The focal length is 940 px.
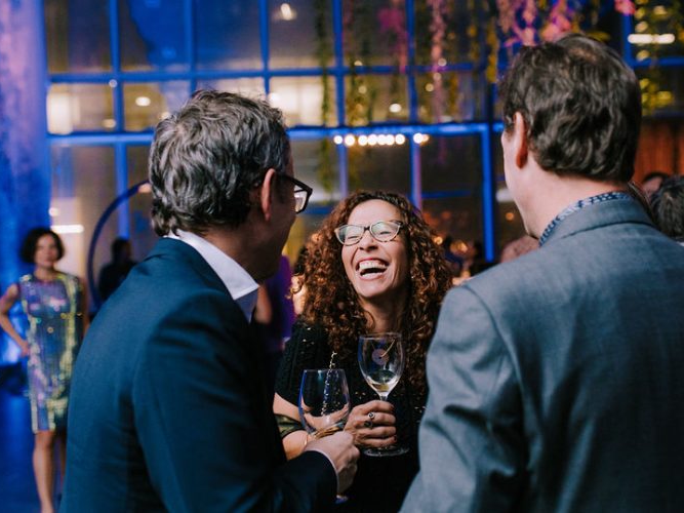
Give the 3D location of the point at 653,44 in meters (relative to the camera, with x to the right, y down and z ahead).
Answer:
(3.36, -2.29, 10.00)

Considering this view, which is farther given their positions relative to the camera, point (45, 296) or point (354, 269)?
point (45, 296)

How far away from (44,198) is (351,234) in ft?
32.6

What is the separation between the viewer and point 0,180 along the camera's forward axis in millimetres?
10600

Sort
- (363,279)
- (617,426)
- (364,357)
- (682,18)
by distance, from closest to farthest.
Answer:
(617,426)
(364,357)
(363,279)
(682,18)

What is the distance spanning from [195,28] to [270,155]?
13505 millimetres

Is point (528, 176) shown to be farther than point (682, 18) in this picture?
No

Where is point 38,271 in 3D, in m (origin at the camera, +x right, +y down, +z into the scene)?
(-1.92, 0.09, 6.04)

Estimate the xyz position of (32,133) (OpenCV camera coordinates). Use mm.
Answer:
(-3790, -1502, 11687)

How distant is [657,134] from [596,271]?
40.2 ft

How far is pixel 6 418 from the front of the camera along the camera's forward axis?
29.2 ft

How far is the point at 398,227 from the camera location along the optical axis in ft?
8.99

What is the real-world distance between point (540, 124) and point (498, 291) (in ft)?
0.84

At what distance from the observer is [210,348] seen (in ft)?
4.41

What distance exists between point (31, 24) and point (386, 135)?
513 centimetres

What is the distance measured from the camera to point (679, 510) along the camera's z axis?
3.94 feet

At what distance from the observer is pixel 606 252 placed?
3.94 ft

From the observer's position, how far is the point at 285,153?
1.58 meters

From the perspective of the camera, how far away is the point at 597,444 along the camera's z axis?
116cm

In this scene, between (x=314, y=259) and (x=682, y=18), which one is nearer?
(x=314, y=259)

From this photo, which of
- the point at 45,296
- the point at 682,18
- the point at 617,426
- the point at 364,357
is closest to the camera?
the point at 617,426

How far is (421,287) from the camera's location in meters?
2.71

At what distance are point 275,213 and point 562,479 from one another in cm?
68
